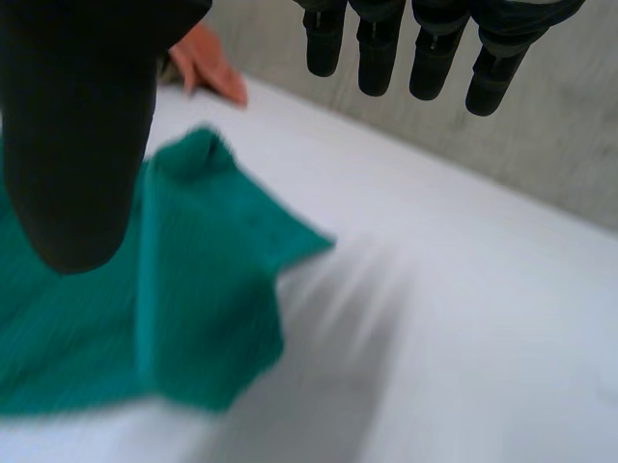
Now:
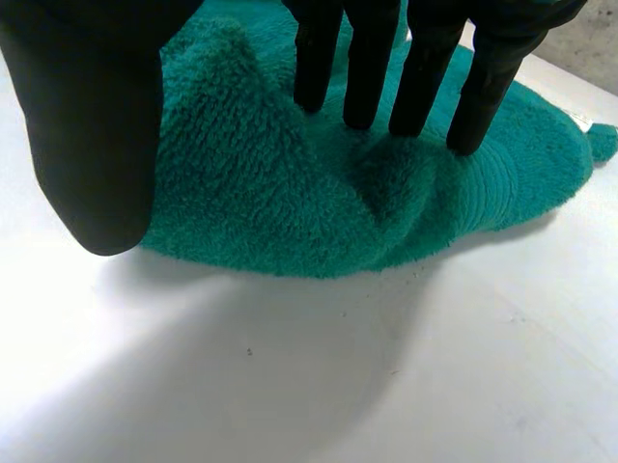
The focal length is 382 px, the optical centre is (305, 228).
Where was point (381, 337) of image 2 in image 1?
out of view
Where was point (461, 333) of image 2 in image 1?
out of view
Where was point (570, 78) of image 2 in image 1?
[446, 169]
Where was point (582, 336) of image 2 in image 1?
out of view
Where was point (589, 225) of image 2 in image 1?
[481, 353]
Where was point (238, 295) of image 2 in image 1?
out of view
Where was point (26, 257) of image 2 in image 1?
out of view
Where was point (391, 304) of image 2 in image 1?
out of view
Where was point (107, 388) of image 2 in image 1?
out of view
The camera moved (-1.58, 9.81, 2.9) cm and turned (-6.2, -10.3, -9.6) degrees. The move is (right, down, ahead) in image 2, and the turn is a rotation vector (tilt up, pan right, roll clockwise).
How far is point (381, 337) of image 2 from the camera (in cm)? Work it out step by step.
Match in image 1: out of view, so can't triangulate
Estimated depth ≈ 18.8 cm
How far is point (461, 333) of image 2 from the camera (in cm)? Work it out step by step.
Match in image 1: out of view, so can't triangulate
Estimated depth ≈ 19.6 cm
